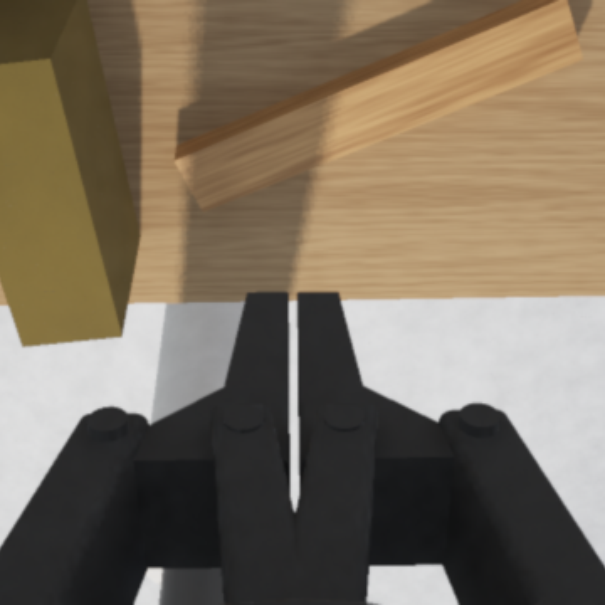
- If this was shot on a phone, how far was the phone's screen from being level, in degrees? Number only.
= 35
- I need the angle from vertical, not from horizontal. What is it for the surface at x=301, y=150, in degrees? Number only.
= 90
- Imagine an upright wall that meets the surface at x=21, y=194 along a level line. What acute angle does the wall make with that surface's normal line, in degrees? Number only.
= 0
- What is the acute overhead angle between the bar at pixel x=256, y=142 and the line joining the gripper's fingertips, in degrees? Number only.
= 23
